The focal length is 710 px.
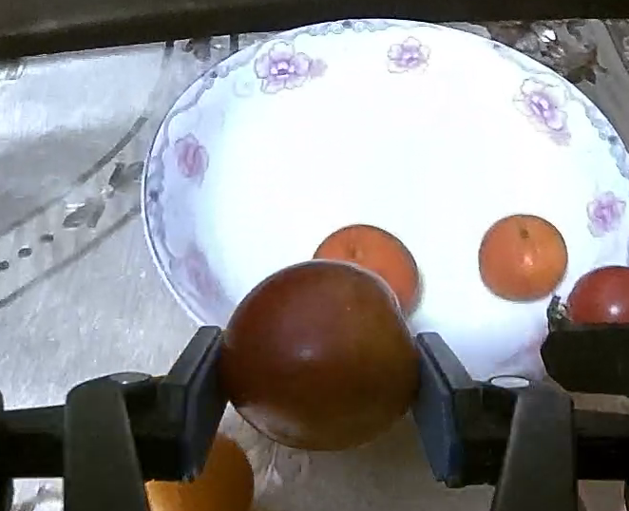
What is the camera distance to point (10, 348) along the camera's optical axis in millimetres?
230

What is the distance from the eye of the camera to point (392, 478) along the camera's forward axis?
21.2cm

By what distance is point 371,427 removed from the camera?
0.442 feet

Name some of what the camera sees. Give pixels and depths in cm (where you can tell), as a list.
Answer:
- white flowered plate (209, 131): 26.9 cm
- large dark red tomato (318, 356): 12.9 cm
- orange (209, 492)

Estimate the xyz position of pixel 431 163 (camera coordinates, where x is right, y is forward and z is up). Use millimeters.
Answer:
(47, 282, 37)

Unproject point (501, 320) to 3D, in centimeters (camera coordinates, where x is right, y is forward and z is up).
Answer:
(6.4, 23.6, -2.3)

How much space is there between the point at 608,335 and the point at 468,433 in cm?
6.4

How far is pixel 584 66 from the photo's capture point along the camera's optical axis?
1.101 ft

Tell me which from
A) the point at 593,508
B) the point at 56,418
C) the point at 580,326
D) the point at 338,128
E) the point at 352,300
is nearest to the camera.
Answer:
the point at 56,418

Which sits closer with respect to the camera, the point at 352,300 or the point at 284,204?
the point at 352,300

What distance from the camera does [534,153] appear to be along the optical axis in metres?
0.278

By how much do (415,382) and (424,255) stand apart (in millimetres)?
123

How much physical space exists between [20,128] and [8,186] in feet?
0.110

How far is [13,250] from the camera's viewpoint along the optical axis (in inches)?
10.08

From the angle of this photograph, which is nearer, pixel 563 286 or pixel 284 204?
pixel 563 286

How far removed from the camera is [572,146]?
0.881 ft

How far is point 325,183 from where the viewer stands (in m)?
0.275

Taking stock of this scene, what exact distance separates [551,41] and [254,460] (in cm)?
25.7
